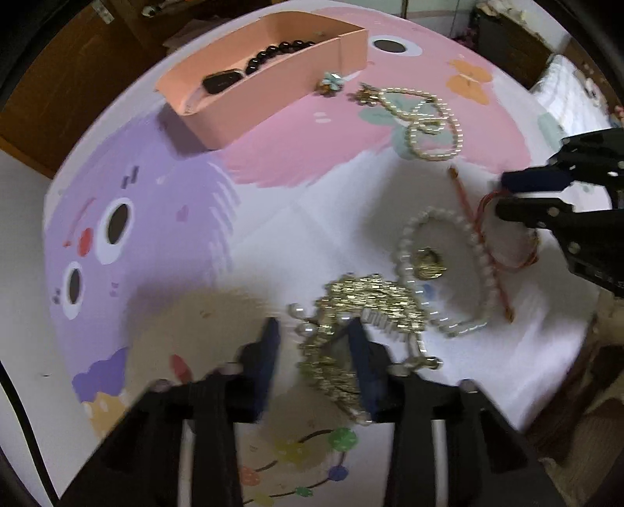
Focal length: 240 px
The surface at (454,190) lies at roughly 0.139 m from the camera.
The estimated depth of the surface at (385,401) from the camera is 0.062 m.
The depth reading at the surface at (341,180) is 0.150 m.
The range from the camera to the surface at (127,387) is 0.137 m.
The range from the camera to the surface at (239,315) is 0.139 m.
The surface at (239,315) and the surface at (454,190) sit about 0.165 m from each other.
